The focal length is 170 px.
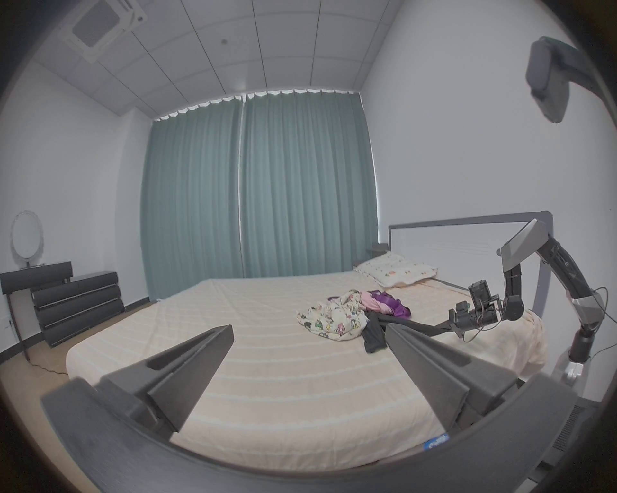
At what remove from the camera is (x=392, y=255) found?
59.59 inches

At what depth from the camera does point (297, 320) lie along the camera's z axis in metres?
0.743

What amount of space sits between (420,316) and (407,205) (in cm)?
107.9

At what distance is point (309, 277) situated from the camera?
5.074 feet

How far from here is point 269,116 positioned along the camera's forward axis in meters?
1.828

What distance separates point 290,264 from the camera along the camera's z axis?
1975mm

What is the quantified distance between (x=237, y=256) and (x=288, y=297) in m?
1.145

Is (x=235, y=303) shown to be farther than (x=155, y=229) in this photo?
No

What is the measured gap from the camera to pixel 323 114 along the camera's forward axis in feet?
6.132

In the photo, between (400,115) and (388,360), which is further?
(400,115)

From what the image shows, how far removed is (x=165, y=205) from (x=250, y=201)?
1263 millimetres

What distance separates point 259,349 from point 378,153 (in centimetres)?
218.5

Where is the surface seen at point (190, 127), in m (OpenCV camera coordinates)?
(-1.681, -1.704, 1.753)

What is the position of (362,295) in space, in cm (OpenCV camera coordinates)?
(24.9, 22.3, 71.7)

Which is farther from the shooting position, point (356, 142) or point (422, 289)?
point (356, 142)

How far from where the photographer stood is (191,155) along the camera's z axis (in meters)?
1.789

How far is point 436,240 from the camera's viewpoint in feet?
3.326

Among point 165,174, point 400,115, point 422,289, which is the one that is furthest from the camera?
point 165,174

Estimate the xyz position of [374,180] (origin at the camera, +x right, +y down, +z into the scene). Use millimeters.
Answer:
(854, -842, 1957)

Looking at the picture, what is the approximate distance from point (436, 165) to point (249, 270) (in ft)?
6.922

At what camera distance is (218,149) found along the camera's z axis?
5.947 ft

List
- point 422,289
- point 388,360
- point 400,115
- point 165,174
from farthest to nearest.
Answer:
point 165,174 → point 400,115 → point 422,289 → point 388,360

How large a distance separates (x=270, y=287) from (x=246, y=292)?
0.200 metres
